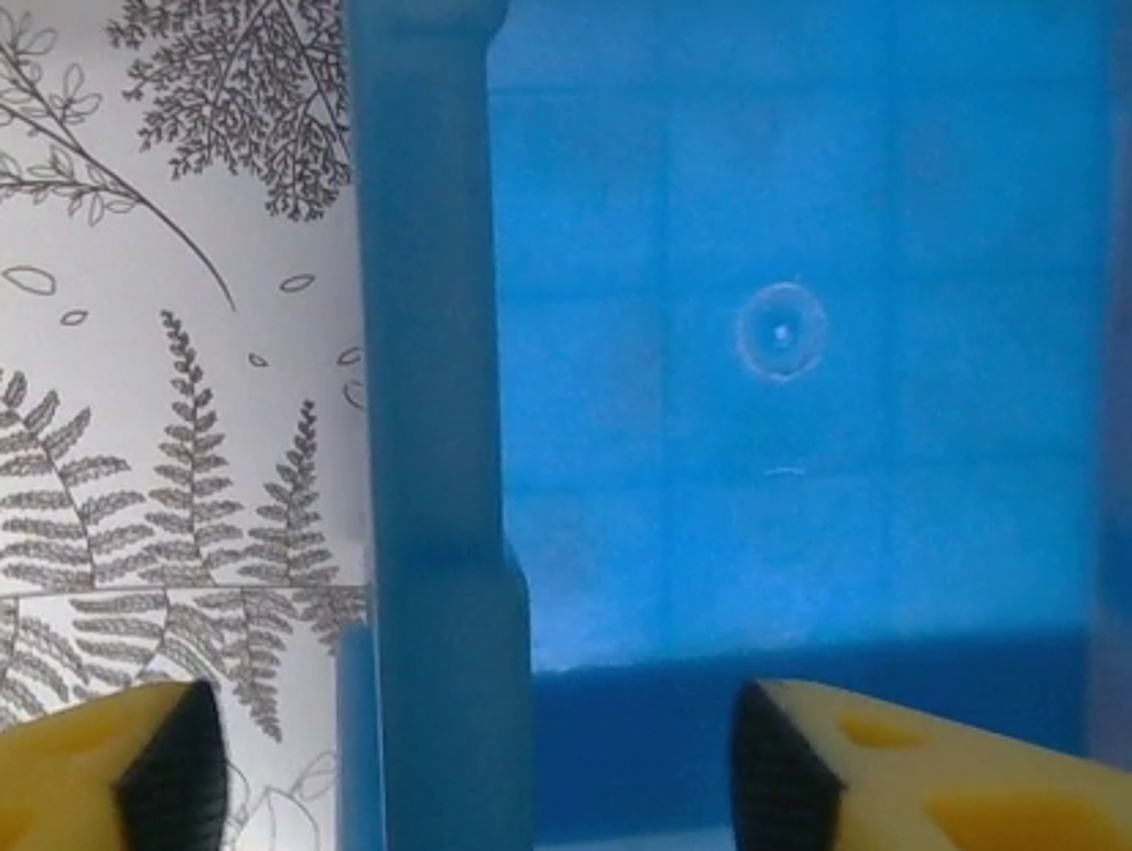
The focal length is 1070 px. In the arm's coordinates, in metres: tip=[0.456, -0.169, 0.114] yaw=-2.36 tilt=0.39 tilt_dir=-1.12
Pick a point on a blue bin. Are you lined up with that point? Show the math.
Blue bin: pixel (427, 285)
Going straight down, the gripper lands at: (478, 731)
Offset right in the image ≈ -0.006 m
Offset up in the image ≈ 0.040 m
Image right, in the arm's axes = (cos(yaw), sin(yaw)) = (cos(-2.36), sin(-2.36)) = (-0.710, -0.704)
Image up, in the arm's axes = (-sin(yaw), cos(yaw)) = (0.704, -0.710)
Move = offset right × image right + offset up × image up = -0.006 × (-0.710, -0.704) + 0.040 × (0.704, -0.710) = (0.032, -0.024) m
New position = tip + move = (0.456, -0.169) + (0.032, -0.024) = (0.488, -0.193) m
Distance to move = √(0.032² + (-0.024)²) = 0.040 m
Lined up (within 0.02 m)? 0.040 ≥ 0.02, so no
